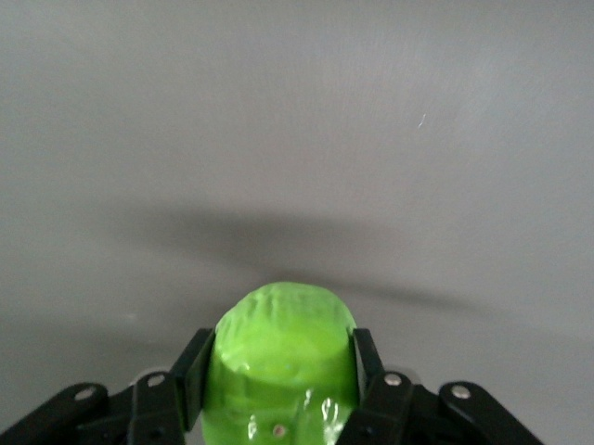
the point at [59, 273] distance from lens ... 28.1 centimeters.
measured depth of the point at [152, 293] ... 27.8 centimeters.
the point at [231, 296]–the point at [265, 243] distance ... 5.0 centimeters.
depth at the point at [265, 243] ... 26.2 centimeters.
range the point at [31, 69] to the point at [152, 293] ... 18.2 centimeters.
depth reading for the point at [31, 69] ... 25.1 centimeters.
